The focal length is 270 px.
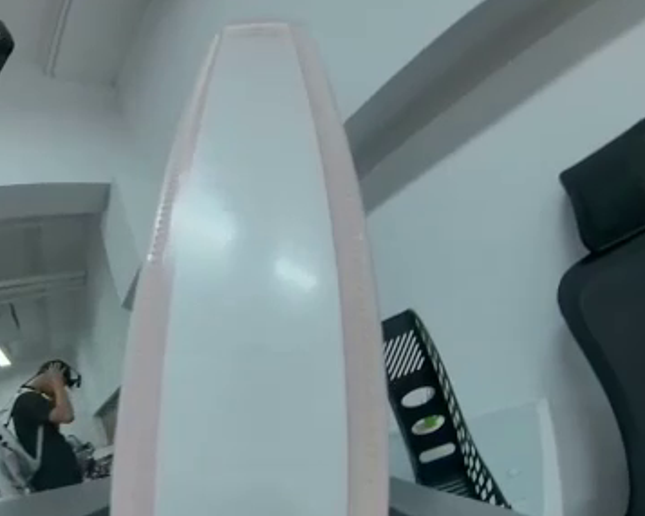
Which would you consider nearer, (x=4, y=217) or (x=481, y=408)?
(x=481, y=408)

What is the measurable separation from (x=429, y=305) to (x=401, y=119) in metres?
0.474

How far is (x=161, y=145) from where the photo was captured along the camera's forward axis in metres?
1.098

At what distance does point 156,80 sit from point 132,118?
0.323 metres

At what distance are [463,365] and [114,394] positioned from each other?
337.1 centimetres

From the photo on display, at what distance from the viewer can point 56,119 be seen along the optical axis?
1.007 m

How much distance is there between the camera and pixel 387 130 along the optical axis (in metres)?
0.733

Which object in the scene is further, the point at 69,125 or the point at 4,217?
the point at 69,125

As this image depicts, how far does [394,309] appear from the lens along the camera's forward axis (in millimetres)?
737

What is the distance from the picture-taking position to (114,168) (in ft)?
3.602

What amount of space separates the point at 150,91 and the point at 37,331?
499.5cm

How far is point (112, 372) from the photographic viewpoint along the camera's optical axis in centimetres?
208.0

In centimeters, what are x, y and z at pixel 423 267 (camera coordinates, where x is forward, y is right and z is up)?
(70.0, 25.4, -1.9)

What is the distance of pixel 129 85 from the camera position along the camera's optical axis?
130.8 centimetres

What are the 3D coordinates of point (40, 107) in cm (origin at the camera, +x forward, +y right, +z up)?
(95.6, -142.5, 96.1)

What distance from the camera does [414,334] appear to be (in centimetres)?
42.2

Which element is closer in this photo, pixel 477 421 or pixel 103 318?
pixel 477 421
